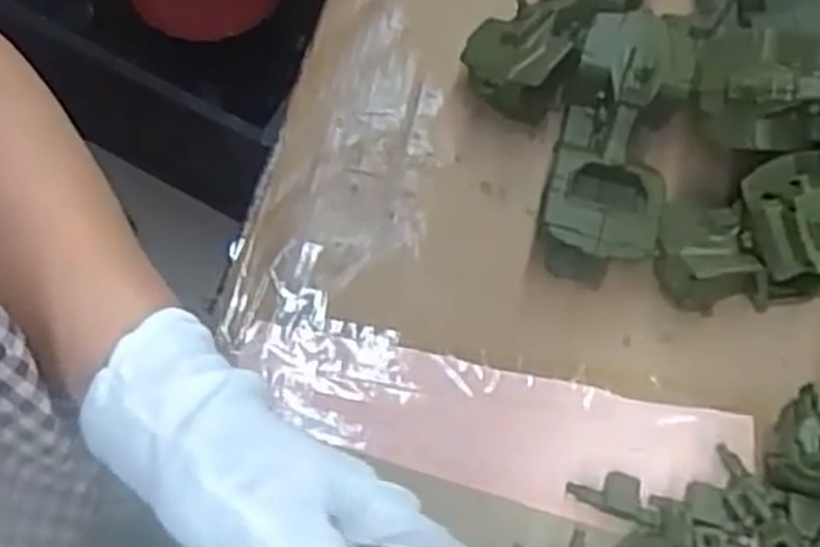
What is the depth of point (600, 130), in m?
0.65
